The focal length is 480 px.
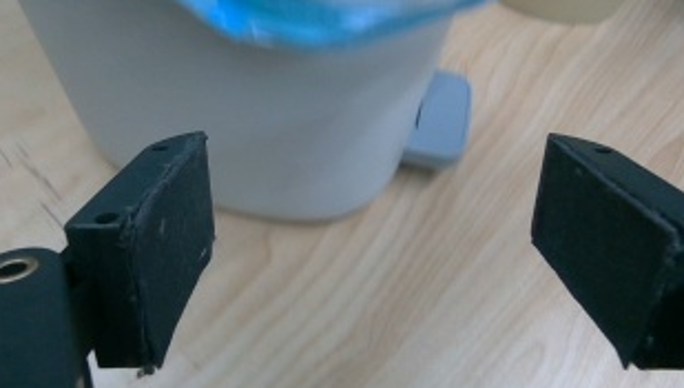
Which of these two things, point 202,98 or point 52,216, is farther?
point 52,216

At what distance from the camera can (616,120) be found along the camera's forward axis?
32.2 centimetres

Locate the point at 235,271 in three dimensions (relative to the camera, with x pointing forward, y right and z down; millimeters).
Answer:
(232, -51, 37)

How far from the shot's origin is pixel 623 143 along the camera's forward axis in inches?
12.16

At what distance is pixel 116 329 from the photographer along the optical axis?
0.217 feet

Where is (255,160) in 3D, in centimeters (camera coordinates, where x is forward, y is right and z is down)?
(20.8, -3.7, -1.5)

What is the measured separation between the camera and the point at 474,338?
224 mm

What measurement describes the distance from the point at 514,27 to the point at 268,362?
31.2 cm

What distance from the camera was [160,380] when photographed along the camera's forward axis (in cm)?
20.1

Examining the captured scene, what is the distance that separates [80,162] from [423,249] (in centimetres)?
19.0

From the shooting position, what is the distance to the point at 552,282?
244 millimetres

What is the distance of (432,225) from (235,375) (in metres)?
0.123

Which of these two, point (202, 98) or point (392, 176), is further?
point (392, 176)

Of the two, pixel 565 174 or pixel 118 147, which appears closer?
pixel 565 174

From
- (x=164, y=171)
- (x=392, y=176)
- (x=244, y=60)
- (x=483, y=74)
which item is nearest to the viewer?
(x=164, y=171)

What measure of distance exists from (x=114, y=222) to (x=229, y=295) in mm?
168

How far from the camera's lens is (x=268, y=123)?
0.614 ft

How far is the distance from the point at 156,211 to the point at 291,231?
0.179 m

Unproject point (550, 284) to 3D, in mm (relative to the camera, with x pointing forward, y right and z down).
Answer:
(243, 105, 46)

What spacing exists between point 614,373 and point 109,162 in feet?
0.895

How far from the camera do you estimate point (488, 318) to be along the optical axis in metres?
0.230

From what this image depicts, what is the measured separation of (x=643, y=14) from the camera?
1.329 feet

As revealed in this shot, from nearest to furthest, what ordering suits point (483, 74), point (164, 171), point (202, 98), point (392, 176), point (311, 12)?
point (164, 171) → point (311, 12) → point (202, 98) → point (392, 176) → point (483, 74)
